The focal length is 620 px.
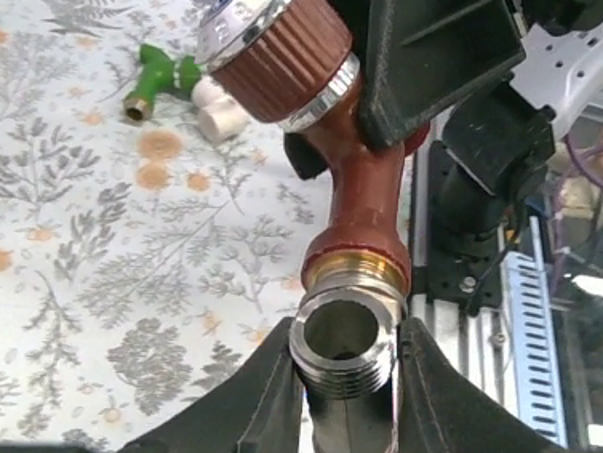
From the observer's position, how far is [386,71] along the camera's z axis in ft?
0.582

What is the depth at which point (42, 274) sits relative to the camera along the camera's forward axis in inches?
19.04

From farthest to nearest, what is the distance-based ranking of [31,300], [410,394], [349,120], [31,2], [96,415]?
[31,2] → [31,300] → [96,415] → [349,120] → [410,394]

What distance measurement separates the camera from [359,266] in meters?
0.144

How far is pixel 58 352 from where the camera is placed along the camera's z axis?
0.446m

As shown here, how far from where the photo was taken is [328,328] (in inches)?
5.03

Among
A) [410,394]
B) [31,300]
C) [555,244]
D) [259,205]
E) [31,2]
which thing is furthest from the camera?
[31,2]

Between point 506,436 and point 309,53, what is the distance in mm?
113

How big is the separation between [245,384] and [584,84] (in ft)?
1.454

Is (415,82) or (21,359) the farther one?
(21,359)

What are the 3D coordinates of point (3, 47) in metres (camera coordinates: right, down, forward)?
(-0.287, -0.174, 0.639)

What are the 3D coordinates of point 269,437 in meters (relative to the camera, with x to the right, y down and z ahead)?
(-0.005, 0.032, 0.093)

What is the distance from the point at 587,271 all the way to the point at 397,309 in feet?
1.708

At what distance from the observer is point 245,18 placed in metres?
0.159

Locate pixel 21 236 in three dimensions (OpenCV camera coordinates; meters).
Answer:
(-0.215, 0.008, 0.502)

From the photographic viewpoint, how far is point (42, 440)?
40.6cm

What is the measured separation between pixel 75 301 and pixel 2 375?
70 millimetres

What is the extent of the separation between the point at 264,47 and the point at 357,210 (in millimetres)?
47

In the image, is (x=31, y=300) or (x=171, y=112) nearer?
(x=31, y=300)

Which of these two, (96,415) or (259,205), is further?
(259,205)

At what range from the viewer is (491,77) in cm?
20.7

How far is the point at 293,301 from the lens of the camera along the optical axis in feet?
1.658

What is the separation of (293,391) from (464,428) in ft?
0.180
